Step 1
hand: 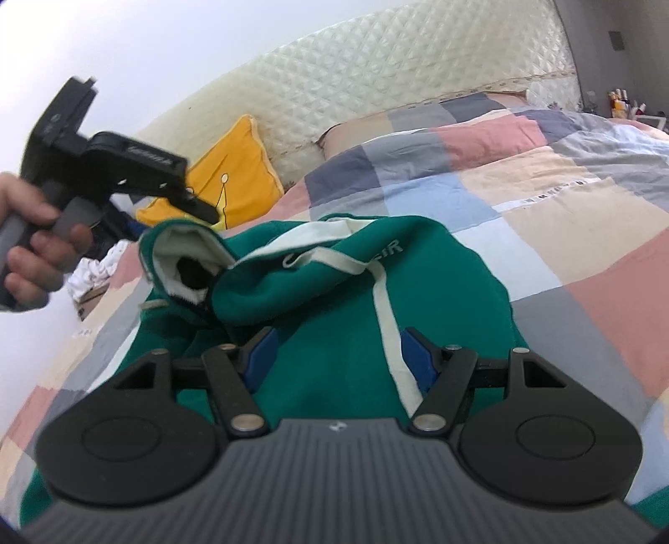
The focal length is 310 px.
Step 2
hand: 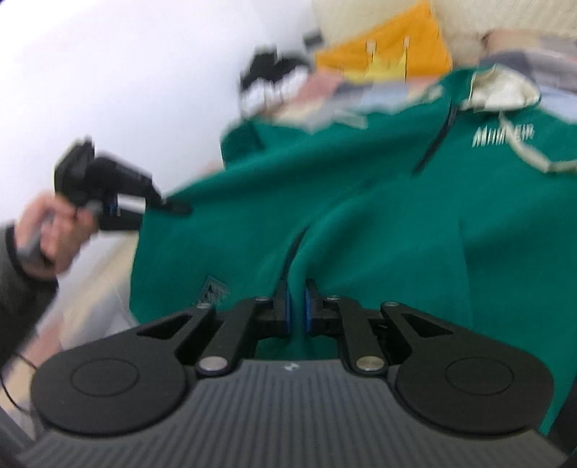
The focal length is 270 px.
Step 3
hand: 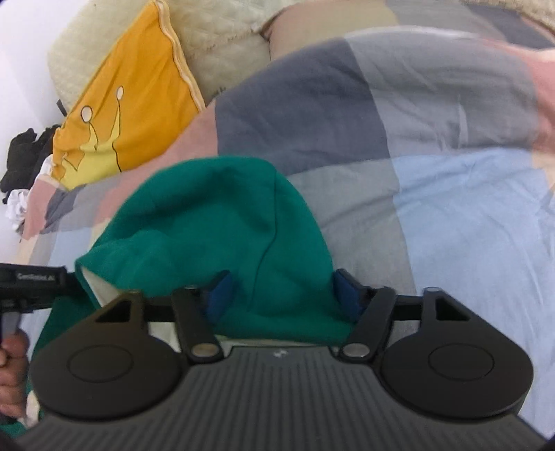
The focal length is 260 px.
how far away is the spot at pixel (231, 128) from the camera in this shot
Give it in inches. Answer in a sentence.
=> The spot at pixel (231, 128) sits about 12.2 in away.
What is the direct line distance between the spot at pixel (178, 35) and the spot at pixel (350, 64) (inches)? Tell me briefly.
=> Approximately 19.6 in.
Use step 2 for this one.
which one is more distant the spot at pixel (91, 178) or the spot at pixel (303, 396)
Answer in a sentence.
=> The spot at pixel (91, 178) is farther.
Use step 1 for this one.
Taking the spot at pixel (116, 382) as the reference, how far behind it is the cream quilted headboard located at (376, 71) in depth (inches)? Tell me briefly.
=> About 32.6 in further away.
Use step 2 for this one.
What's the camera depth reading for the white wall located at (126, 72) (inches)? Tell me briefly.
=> 37.1 in or so.
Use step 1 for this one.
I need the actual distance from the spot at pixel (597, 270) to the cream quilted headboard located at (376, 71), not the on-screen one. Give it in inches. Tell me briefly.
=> Approximately 35.9 in.
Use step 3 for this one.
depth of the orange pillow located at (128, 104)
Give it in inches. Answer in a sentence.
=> The orange pillow located at (128, 104) sits about 18.6 in away.
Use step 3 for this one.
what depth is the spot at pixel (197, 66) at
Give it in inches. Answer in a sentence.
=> The spot at pixel (197, 66) sits about 21.4 in away.
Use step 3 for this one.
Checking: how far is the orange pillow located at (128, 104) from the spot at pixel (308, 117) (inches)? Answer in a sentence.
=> They're about 18.2 in apart.
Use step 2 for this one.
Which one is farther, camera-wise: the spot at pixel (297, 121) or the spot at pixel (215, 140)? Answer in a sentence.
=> It would be the spot at pixel (215, 140).
